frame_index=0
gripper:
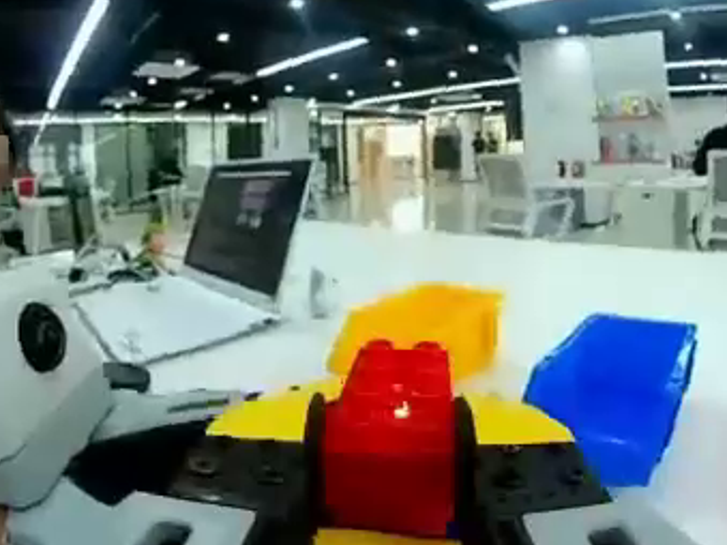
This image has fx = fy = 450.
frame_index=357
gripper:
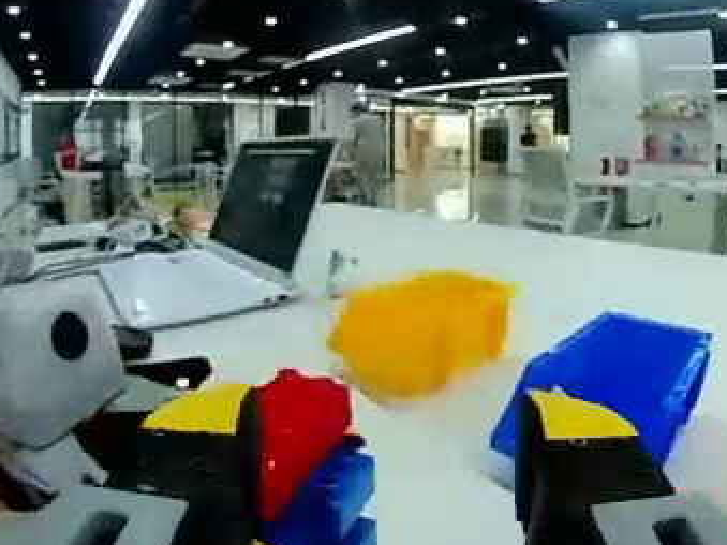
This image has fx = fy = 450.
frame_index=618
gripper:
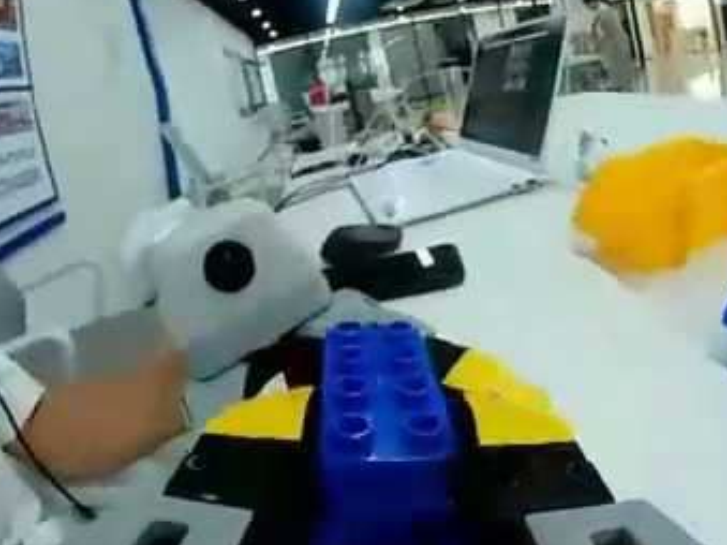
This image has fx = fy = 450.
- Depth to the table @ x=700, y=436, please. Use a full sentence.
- The distance from the camera to the table @ x=700, y=436 comes out to 0.18 meters.
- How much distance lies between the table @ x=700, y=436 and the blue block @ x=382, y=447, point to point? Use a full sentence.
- The real-world distance between the table @ x=700, y=436 and the blue block @ x=382, y=447 is approximately 0.20 meters.
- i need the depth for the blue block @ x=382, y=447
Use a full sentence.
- The depth of the blue block @ x=382, y=447 is 0.09 meters.
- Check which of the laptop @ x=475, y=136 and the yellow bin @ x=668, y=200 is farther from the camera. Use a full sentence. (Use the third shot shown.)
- Of the laptop @ x=475, y=136 and the yellow bin @ x=668, y=200, the one sitting further away is the laptop.
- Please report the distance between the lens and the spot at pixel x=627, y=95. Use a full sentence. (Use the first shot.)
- The camera is separated from the spot at pixel x=627, y=95 by 3.28 meters.
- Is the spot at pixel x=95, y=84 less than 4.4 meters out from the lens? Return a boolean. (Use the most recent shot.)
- True
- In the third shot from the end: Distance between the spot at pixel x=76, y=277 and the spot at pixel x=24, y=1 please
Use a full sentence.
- distance from the spot at pixel x=76, y=277 to the spot at pixel x=24, y=1 is roughly 3.88 meters
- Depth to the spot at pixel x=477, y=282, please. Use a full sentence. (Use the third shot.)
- The camera is separated from the spot at pixel x=477, y=282 by 0.42 meters.
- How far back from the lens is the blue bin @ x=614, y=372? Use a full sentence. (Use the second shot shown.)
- The photo places the blue bin @ x=614, y=372 at a depth of 0.36 meters.
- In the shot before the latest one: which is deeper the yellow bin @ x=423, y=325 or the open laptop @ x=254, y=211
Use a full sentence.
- Of the yellow bin @ x=423, y=325 and the open laptop @ x=254, y=211, the one sitting further away is the open laptop.
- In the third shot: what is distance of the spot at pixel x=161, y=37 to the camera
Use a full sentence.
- The spot at pixel x=161, y=37 has a depth from the camera of 3.16 meters.
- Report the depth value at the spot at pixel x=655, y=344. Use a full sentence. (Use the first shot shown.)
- The depth of the spot at pixel x=655, y=344 is 0.36 meters.
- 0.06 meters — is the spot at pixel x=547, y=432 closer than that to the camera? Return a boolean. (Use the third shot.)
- False
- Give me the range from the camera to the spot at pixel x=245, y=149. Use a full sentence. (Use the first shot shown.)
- The estimated depth of the spot at pixel x=245, y=149 from the camera is 5.10 meters.
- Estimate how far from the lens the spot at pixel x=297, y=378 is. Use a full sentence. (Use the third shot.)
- Looking through the camera, the spot at pixel x=297, y=378 is about 0.21 meters away.
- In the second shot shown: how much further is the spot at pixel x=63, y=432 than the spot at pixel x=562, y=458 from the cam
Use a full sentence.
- Seen from the camera, the spot at pixel x=63, y=432 lies further off than the spot at pixel x=562, y=458 by about 0.08 meters.
